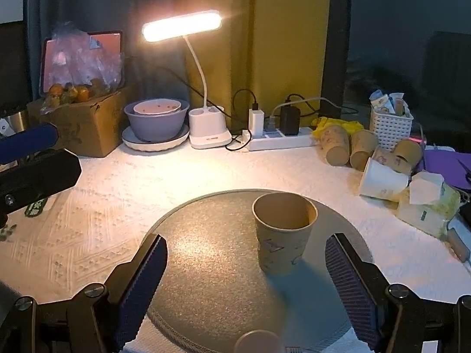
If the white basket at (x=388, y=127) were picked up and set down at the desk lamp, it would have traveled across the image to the left.
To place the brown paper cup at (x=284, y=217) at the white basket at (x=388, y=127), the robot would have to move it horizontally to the right in the image.
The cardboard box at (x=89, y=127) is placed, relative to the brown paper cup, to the left in this shot.
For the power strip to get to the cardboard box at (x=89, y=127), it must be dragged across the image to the left.
